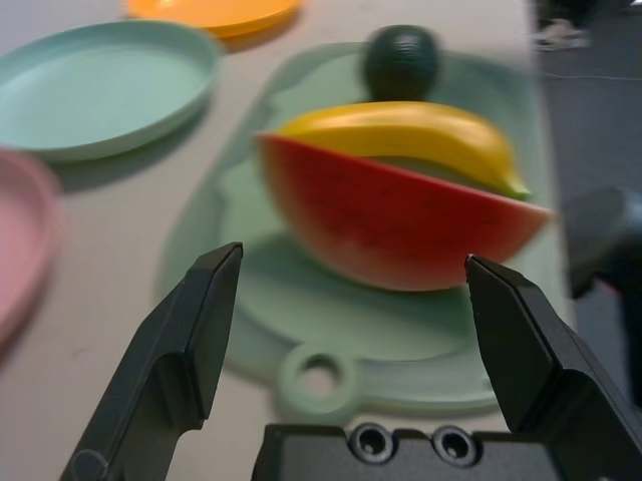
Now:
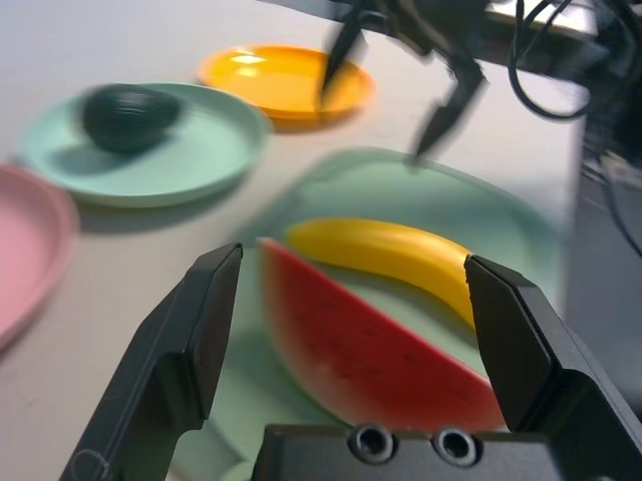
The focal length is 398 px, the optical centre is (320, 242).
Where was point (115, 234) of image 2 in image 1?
[99, 186]
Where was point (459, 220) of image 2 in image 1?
[434, 92]
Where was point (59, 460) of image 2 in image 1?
hidden
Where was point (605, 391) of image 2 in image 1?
on the gripper
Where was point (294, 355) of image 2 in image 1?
[319, 235]
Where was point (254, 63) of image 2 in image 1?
out of view
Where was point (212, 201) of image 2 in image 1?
[185, 132]
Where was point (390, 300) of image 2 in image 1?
hidden
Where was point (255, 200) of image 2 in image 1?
[228, 121]
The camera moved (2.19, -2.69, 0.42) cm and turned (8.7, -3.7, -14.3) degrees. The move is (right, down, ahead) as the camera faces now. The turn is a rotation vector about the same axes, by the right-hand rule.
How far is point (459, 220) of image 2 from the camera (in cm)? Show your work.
Same point in image 1: (434, 92)
Lens distortion: small
Without the rotation = (434, 92) rotated by (-8.7, 3.7, 14.3) degrees = (483, 189)
Parallax in y = 189 − 220 = -31 px
Pixels from centre = 189 − 242 = -53 px
Depth = (focal length × move down − pixels from centre × move ahead) ÷ parallax = (398 × (-2.69) − (-53) × 0.42) ÷ (-31) = (-1070.62 − (-22.26)) ÷ (-31) = -1048.36 ÷ (-31) = 33.8 cm
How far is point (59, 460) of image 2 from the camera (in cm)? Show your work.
Same point in image 1: hidden, so can't triangulate
Depth ≈ 18.4 cm
